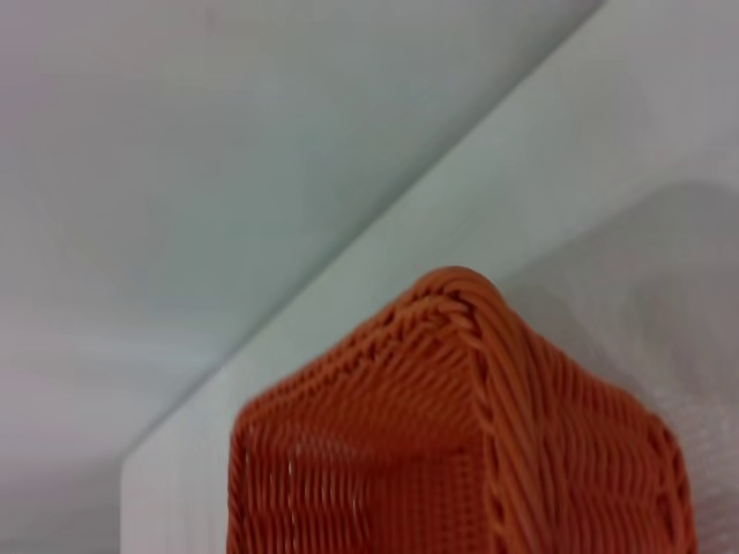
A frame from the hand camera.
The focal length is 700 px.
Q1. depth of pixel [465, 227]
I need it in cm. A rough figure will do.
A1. 37 cm.

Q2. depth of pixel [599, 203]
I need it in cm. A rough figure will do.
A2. 30 cm.

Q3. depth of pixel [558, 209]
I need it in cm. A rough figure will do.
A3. 32 cm.

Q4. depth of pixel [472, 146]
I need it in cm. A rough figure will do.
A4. 38 cm.

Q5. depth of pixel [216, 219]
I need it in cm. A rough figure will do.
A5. 44 cm.

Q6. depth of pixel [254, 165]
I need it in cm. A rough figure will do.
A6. 40 cm.

